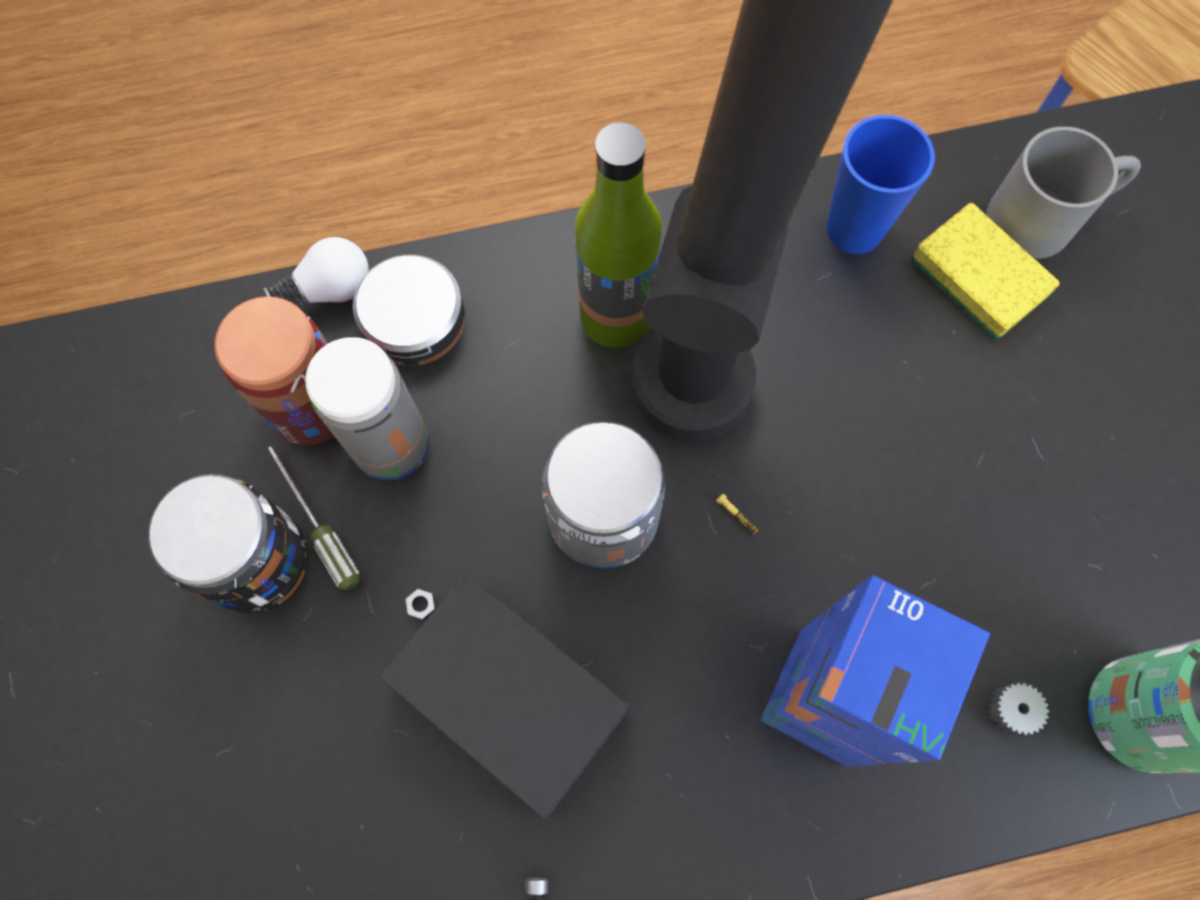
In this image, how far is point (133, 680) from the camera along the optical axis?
2.395ft

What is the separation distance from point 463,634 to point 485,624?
0.02 m

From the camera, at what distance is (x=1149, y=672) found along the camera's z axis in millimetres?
645

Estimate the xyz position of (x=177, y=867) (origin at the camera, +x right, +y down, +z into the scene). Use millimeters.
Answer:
(-291, 288, 690)

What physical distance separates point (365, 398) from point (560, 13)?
165.4 cm

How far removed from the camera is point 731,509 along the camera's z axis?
0.76m

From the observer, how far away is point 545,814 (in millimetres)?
646

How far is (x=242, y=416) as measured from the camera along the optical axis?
0.79 meters

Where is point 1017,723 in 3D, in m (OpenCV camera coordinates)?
(0.291, 0.191, 0.698)

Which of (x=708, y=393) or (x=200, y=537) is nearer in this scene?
(x=200, y=537)

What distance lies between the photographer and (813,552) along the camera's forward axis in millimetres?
758

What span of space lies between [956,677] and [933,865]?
23.8 cm

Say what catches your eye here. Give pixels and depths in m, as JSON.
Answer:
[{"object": "bottle", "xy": [617, 241], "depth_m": 0.665}, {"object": "bulb", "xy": [325, 274], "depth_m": 0.782}]

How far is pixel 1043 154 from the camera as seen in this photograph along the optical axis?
0.81 metres

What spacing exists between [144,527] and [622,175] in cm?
45.5

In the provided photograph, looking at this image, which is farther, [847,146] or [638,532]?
[847,146]

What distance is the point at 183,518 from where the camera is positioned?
0.66 metres
